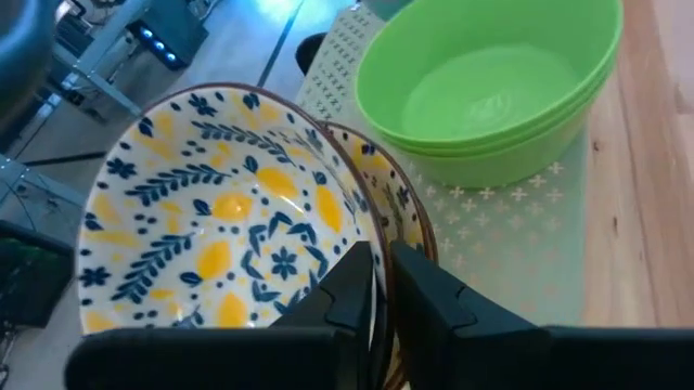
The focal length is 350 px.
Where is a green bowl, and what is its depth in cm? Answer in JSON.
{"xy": [475, 65], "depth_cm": 20.9}
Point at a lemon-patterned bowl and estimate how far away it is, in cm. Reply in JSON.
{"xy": [230, 210], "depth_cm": 16.5}
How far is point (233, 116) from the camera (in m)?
0.13
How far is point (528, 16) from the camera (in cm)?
18.4
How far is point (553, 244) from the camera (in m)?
0.16
